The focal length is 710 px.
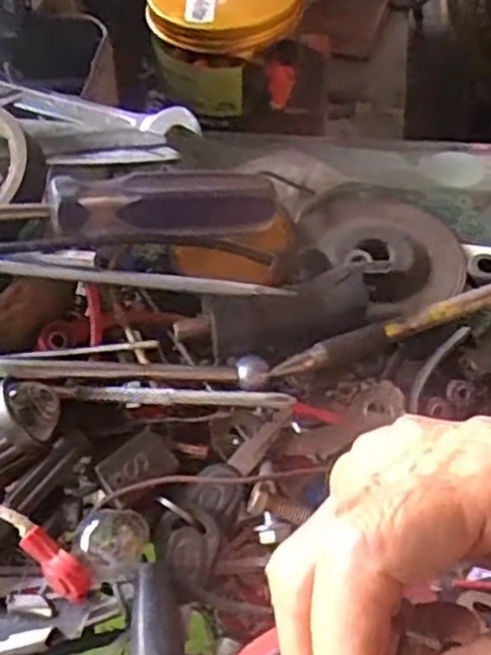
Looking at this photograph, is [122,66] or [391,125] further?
[391,125]

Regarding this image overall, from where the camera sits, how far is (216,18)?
38.4 cm

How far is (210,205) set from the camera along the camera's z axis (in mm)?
292

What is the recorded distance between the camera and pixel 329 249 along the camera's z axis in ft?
1.14

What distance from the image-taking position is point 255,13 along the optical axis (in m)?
0.38

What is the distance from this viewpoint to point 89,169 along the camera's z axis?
31.2 cm

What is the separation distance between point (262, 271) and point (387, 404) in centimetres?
7.6

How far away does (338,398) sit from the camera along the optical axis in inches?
12.07

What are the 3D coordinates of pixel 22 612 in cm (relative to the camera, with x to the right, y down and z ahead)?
(-7.8, 10.0, 23.7)

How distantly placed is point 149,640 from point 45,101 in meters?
0.24

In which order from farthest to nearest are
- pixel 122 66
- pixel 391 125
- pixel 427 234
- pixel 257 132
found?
pixel 391 125 > pixel 122 66 > pixel 257 132 > pixel 427 234

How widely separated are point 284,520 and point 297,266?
10.9cm

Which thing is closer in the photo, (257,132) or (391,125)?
(257,132)

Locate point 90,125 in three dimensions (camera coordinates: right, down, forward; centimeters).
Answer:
(-7.0, -9.0, 31.9)

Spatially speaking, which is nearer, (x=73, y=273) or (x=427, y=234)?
(x=73, y=273)

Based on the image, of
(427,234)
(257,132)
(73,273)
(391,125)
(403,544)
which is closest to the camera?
(403,544)

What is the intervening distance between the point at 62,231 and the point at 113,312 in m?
0.05

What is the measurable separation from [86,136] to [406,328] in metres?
0.16

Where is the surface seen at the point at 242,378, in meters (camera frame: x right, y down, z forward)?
(-0.002, 0.021, 0.293)

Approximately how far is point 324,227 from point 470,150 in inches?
4.32

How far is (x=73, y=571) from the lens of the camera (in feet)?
0.76

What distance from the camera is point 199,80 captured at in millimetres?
402

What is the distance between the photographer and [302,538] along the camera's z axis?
0.17 metres
